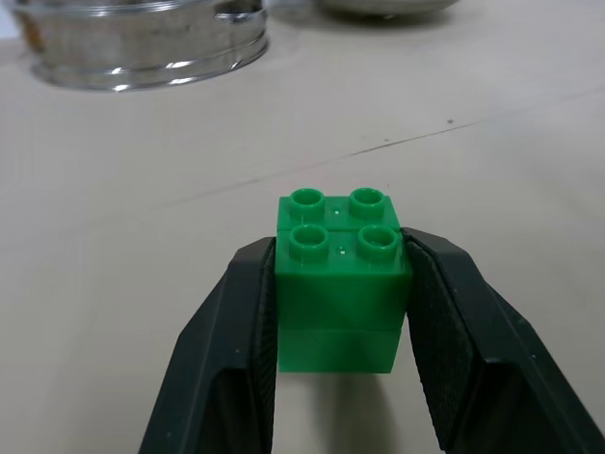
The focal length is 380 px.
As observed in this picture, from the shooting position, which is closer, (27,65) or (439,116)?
(439,116)

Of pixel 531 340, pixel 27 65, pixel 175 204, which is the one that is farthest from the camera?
pixel 27 65

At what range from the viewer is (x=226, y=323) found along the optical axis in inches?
2.54

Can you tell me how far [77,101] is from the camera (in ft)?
0.885

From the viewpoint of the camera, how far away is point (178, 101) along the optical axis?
26.5 cm

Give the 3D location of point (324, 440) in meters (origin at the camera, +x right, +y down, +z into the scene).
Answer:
(0.005, 0.052, 0.092)

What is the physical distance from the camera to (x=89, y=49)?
263 mm

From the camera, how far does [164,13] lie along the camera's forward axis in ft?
0.831

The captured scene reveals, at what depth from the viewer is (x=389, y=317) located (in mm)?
92

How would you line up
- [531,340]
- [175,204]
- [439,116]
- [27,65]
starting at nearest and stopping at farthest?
[531,340], [175,204], [439,116], [27,65]

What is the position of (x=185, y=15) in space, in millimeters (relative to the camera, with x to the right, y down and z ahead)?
(-81, -146, 260)

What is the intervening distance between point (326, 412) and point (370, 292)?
1.31 inches

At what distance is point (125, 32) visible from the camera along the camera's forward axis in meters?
0.256

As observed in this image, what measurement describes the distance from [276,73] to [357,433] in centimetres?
27.1

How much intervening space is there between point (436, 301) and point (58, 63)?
0.317 metres

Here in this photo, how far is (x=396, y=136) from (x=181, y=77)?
171mm

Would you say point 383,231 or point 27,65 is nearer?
point 383,231

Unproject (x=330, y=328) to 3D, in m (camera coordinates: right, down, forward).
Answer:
(0.007, 0.025, 0.095)

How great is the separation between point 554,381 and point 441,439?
2.5 centimetres

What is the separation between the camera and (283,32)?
1.232 ft

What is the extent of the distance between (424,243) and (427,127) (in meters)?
0.164

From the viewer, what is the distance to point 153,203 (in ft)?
0.574

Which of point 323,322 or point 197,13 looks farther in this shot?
point 197,13
